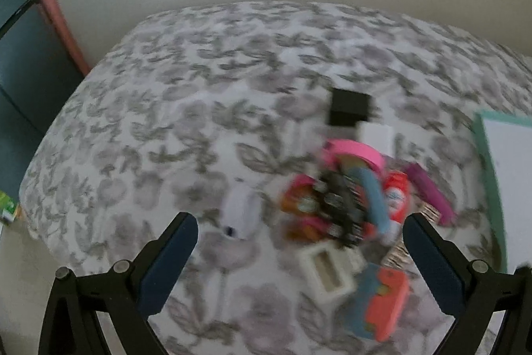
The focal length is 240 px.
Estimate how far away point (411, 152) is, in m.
0.270
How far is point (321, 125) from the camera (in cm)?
30.2
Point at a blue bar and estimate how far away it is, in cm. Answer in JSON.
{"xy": [373, 194], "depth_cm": 21.1}
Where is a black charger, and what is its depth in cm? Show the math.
Position in the image: (349, 106)
Opposite edges: (329, 106), (370, 110)
Size in pixels = √((370 − 329)² + (110 − 106)²) = 41 px
Physical size ≈ 5.0 cm
Distance from the camera = focal length × physical size / size in pixels = 240 × 5.0 / 41 = 29.3 cm
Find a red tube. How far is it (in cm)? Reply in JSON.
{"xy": [395, 194], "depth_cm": 22.6}
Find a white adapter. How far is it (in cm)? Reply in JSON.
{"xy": [375, 137], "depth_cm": 25.6}
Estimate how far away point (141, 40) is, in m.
0.517
